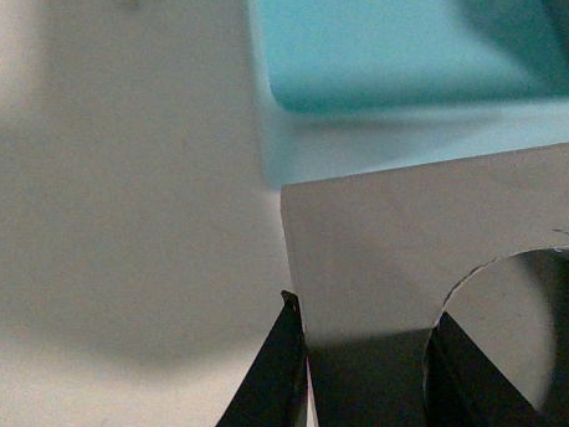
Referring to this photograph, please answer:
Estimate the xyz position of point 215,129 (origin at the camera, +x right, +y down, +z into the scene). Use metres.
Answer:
(-0.035, -0.043, 0.257)

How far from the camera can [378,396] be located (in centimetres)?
8.7

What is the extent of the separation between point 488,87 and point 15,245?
0.857ft

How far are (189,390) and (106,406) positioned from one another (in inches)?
1.40

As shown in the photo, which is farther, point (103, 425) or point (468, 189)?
point (103, 425)

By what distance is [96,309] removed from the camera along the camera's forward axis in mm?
229

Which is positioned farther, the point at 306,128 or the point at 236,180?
the point at 236,180

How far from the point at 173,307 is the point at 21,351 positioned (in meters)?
0.066

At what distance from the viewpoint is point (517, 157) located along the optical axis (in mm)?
92

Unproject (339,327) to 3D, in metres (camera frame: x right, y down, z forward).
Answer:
(0.010, 0.020, 0.088)

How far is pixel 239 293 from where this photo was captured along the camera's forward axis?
0.779ft

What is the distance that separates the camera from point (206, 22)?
27.3cm

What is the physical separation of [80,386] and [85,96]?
140 mm

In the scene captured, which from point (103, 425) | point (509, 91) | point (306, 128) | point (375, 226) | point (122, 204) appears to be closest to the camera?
point (375, 226)

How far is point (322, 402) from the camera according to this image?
8.8cm

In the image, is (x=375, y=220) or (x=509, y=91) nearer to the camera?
(x=375, y=220)

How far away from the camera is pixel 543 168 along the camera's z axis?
0.092 metres

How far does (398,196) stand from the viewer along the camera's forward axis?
0.297ft

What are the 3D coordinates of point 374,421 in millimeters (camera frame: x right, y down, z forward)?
(16, 37, 87)

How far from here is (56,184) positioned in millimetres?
242

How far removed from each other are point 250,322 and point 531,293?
152 mm

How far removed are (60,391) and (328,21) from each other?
0.231 m

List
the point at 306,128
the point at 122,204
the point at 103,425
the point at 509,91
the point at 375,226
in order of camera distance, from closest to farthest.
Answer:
the point at 375,226 < the point at 306,128 < the point at 103,425 < the point at 122,204 < the point at 509,91
